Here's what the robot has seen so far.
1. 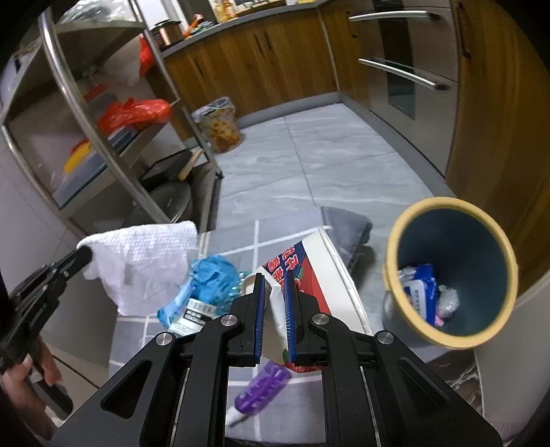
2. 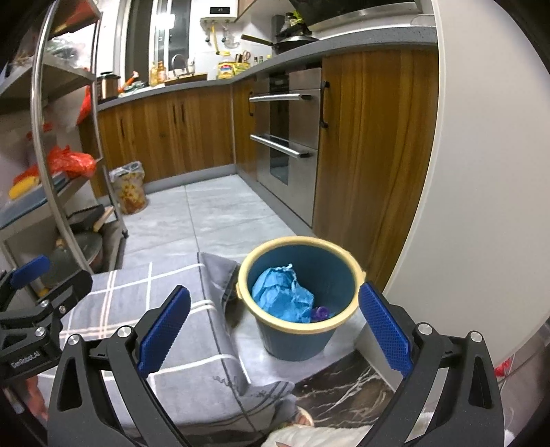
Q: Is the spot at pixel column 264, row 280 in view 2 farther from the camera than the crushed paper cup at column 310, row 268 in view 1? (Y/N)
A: Y
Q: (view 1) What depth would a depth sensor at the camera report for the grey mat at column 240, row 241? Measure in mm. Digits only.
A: 420
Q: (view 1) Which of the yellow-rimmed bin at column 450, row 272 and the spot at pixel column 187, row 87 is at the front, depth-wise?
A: yellow-rimmed bin at column 450, row 272
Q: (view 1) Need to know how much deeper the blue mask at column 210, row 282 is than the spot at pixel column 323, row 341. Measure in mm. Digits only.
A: 301
